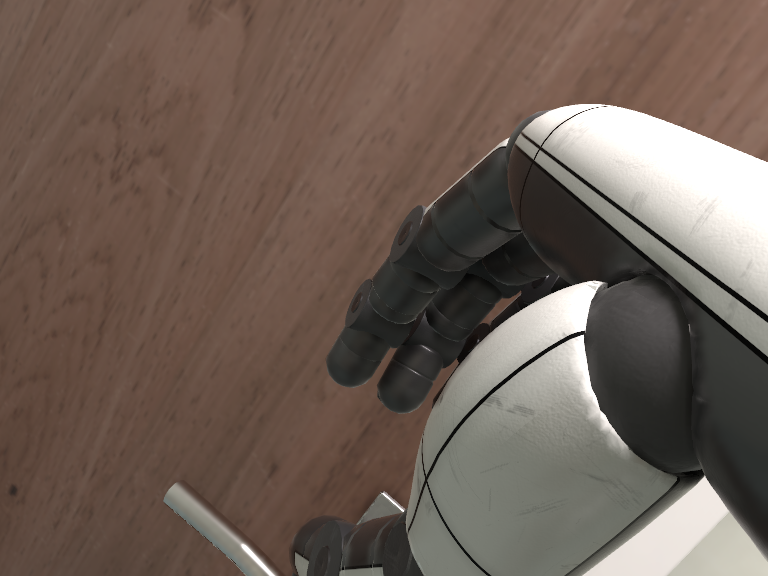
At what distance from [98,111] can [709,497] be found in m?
0.442

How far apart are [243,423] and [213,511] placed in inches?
2.64

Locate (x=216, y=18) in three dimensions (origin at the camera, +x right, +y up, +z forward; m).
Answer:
(-0.106, 0.170, 0.415)

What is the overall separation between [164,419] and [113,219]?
143 millimetres

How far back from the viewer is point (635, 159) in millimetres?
120

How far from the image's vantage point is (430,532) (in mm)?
124

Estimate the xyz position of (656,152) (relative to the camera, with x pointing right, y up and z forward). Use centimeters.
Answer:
(4.9, 2.4, 11.8)

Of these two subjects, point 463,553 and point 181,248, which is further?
point 181,248

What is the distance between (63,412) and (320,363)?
0.215 m

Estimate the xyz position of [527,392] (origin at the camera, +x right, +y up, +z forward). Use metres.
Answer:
(0.023, -0.017, 0.105)

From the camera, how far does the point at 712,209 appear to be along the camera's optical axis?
99 millimetres

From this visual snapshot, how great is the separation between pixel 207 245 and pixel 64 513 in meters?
0.241

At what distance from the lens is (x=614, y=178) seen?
0.120 metres

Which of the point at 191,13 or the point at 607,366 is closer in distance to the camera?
the point at 607,366

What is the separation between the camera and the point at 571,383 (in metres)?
0.100

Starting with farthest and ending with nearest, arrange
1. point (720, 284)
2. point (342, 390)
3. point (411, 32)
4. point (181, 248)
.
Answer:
point (181, 248) > point (342, 390) > point (411, 32) > point (720, 284)

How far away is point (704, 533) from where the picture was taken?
0.332 metres

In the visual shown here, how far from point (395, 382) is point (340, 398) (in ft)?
0.528

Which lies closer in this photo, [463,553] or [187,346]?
[463,553]

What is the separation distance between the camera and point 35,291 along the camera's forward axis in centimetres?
48.4

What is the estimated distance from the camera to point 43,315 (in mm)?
484

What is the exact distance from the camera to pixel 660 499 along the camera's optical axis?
0.339 feet

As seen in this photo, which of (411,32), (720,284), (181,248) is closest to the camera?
(720,284)
